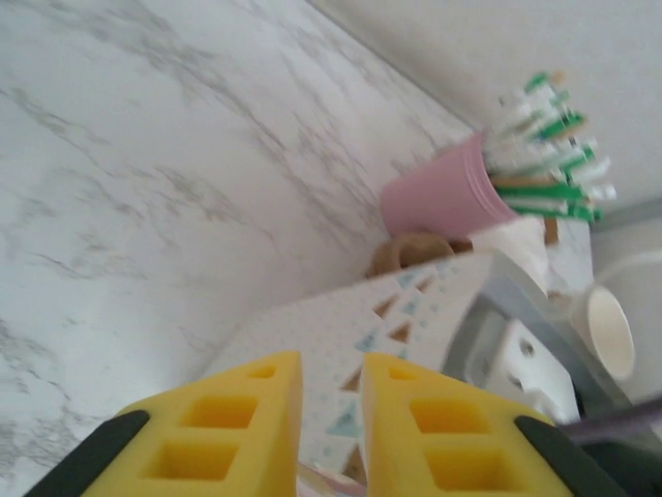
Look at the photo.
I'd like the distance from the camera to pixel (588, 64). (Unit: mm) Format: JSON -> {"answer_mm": 581}
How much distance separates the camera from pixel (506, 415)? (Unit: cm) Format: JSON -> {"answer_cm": 6.3}
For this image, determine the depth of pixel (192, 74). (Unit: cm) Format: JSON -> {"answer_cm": 42.6}
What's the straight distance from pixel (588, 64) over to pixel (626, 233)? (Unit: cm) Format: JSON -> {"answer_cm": 45.0}
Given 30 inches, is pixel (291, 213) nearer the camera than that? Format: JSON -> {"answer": true}
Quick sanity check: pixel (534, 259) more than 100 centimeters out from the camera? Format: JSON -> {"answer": false}
